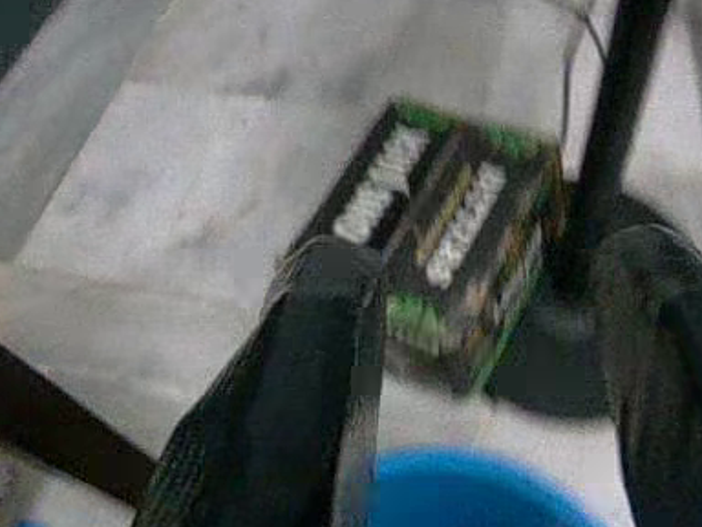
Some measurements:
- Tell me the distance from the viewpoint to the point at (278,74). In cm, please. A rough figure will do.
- The point at (278,74) sits about 95cm away.
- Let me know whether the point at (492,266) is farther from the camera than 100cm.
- no
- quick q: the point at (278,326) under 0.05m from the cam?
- no
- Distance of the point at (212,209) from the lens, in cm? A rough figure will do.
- The camera is 87cm from the point at (212,209).
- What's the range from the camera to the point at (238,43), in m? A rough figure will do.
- 0.98m or so.
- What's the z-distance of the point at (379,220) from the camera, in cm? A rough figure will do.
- Somewhere near 66cm.
